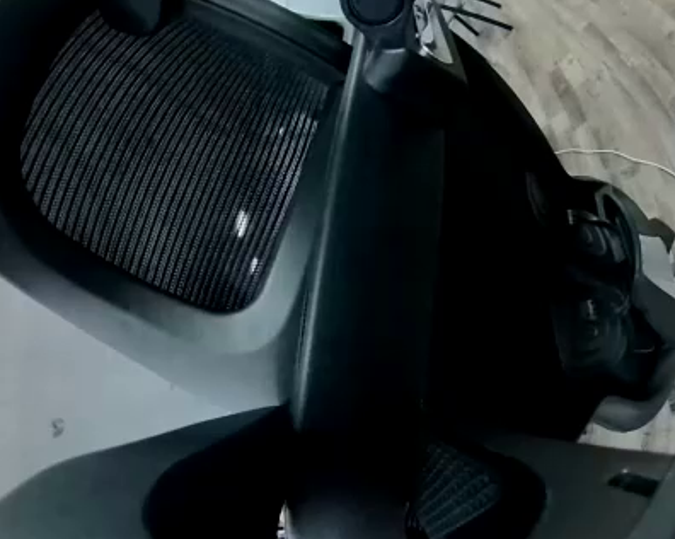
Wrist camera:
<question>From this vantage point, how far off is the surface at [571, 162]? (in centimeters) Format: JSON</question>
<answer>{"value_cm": 84.0}</answer>
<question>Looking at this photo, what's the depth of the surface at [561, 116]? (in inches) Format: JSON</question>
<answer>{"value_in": 35.1}</answer>
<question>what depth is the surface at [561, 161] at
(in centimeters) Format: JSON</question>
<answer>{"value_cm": 89.4}</answer>
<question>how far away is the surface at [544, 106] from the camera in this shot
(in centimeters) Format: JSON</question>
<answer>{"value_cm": 99.6}</answer>
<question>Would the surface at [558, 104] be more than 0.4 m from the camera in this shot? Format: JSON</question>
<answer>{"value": true}</answer>
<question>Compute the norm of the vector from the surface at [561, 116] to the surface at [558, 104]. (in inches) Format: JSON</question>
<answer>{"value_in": 3.3}</answer>
